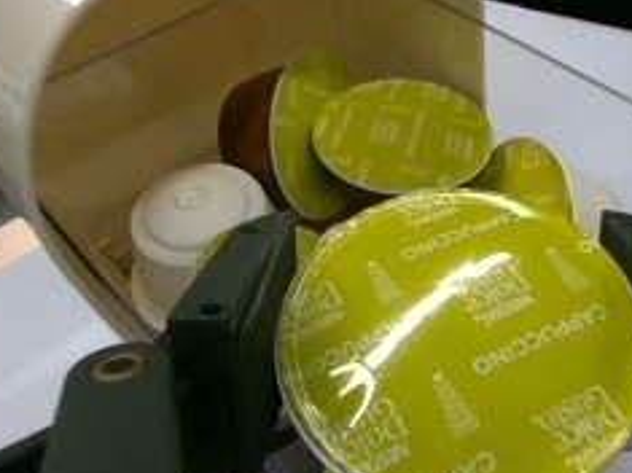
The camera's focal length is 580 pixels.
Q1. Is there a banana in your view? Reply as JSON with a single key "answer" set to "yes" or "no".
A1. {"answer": "no"}

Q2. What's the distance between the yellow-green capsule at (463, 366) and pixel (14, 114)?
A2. Approximately 8.6cm

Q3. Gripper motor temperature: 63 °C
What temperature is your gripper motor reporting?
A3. My gripper motor is reporting 63 °C.

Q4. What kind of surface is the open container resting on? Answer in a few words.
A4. A pale, flat surface

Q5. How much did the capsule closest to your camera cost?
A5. I can't tell its price from the photo.

